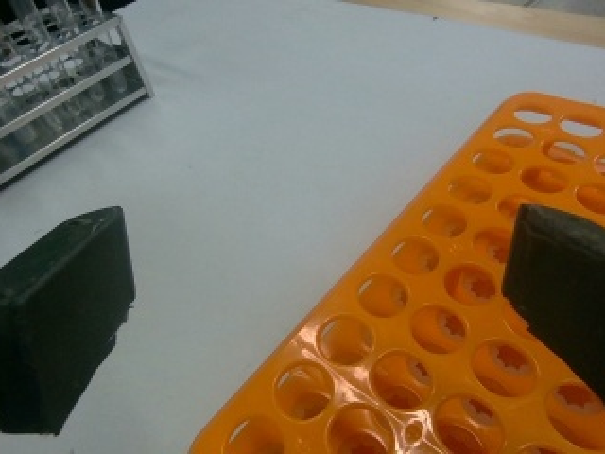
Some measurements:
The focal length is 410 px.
(1) Which sits closer to the camera, the orange rack located at (x=456, y=313) or the spot at pixel (x=123, y=52), in this frame?
A) the orange rack located at (x=456, y=313)
B) the spot at pixel (x=123, y=52)
Solution: A)
(2) Which sits closer to the camera, the spot at pixel (x=318, y=57) or the spot at pixel (x=500, y=394), in this frame?
A) the spot at pixel (x=500, y=394)
B) the spot at pixel (x=318, y=57)
Solution: A)
(3) Which sits closer to the camera, the spot at pixel (x=67, y=165) or the spot at pixel (x=352, y=192), in this frame?
A) the spot at pixel (x=67, y=165)
B) the spot at pixel (x=352, y=192)
Solution: B)
